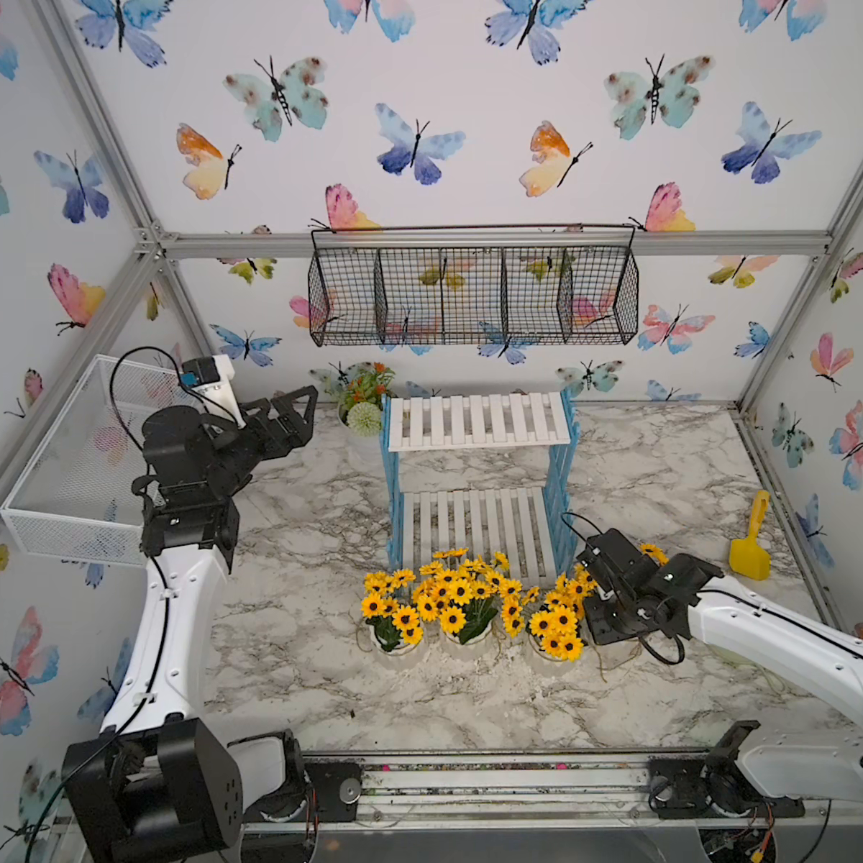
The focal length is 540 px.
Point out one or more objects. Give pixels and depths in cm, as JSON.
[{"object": "red green flower pot", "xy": [359, 412], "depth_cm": 99.3}, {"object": "blue white slatted shelf", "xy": [492, 476], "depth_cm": 111.4}]
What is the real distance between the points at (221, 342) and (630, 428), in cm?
89.6
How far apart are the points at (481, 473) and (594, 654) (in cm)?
41.1
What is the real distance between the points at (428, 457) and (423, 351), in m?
0.228
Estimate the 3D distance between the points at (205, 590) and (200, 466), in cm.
13.8
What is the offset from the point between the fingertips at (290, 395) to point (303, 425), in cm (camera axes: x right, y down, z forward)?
3.5, 4.5, -5.5
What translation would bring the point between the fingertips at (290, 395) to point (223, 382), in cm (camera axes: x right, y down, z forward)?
-4.8, -0.3, -10.0
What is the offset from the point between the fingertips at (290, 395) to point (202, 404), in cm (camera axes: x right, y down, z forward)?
-6.6, 2.4, -11.4
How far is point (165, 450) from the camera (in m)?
0.532
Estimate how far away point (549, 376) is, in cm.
121.8
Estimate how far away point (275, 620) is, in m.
0.920
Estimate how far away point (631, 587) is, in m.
0.637
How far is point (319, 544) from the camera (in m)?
1.008
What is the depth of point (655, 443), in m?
1.167
